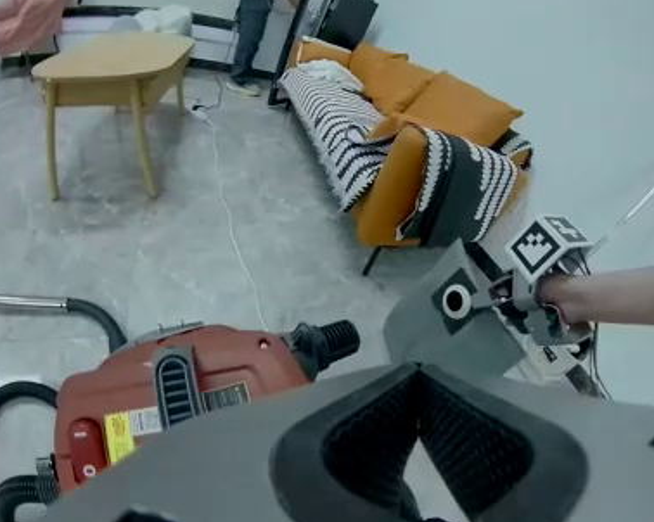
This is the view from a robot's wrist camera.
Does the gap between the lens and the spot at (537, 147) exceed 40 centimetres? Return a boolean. true
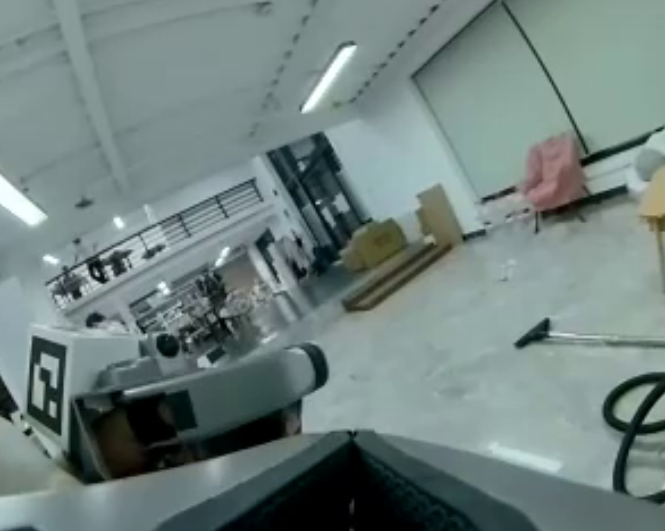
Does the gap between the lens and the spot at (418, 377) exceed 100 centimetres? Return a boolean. true
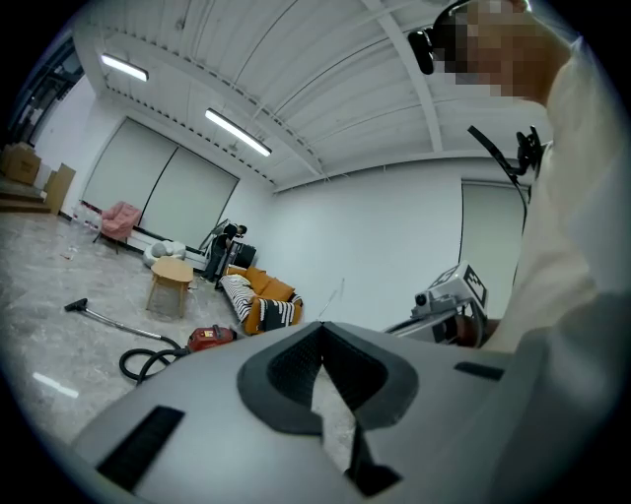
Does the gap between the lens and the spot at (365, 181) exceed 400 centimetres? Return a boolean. false
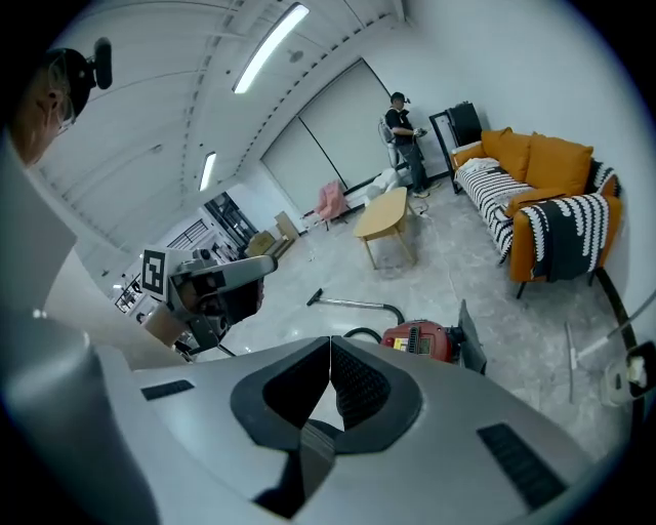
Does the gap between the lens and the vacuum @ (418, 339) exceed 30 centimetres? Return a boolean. true
